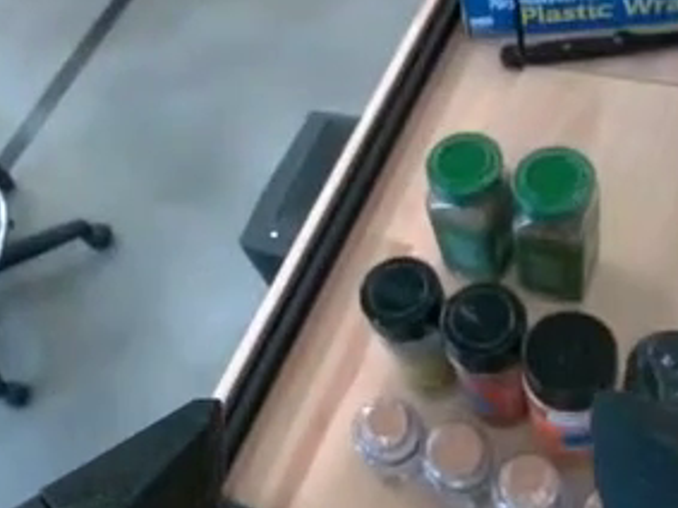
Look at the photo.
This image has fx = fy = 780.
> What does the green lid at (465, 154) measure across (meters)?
Around 0.042 m.
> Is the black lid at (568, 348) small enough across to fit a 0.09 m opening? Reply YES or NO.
YES.
